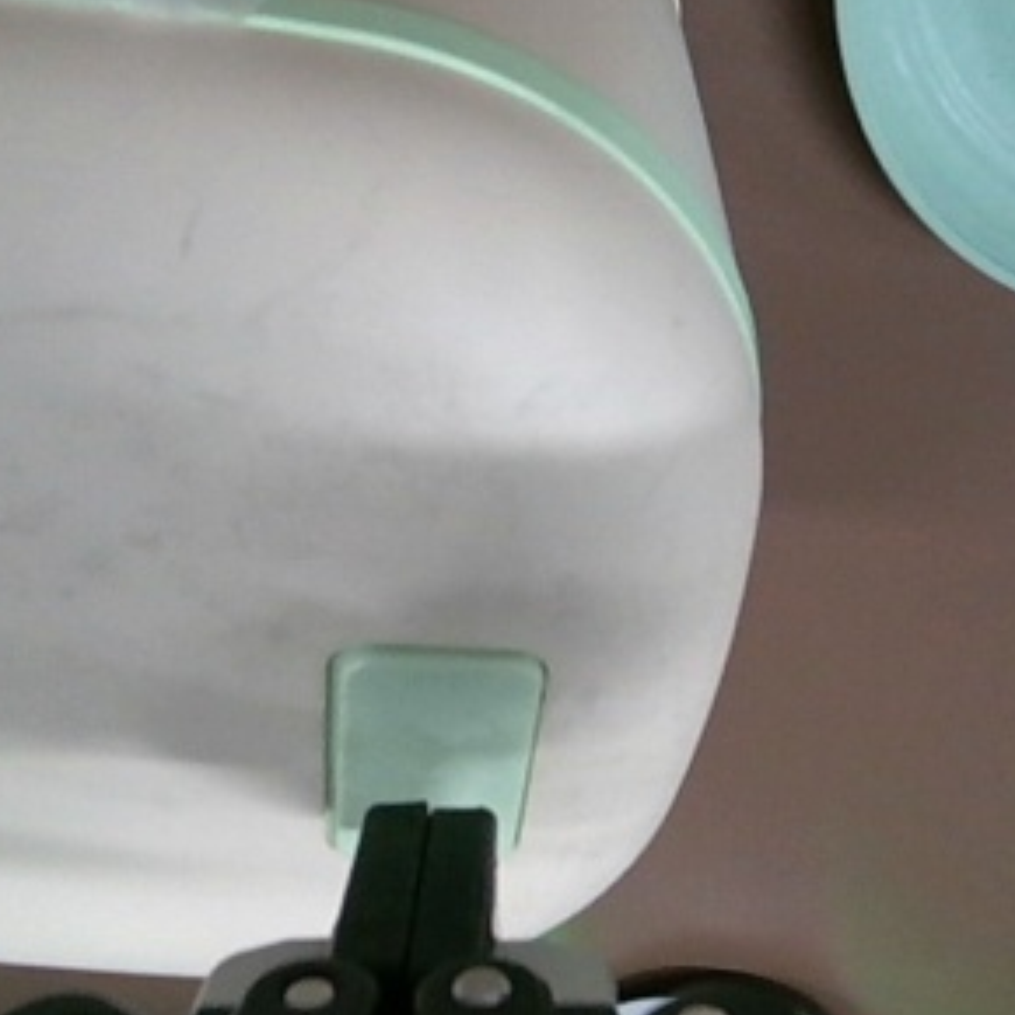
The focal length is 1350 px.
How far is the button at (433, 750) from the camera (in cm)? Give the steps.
Physical size: about 2.6 cm
Edges: (327, 750), (533, 750)
Apparent size = 533 - 327 = 206 px
Depth = focal length * physical size / apparent size = 1350 * 2.6 / 206 = 17.0 cm
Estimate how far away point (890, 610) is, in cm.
41.9
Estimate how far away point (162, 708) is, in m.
0.163
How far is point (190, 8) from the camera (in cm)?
13.7
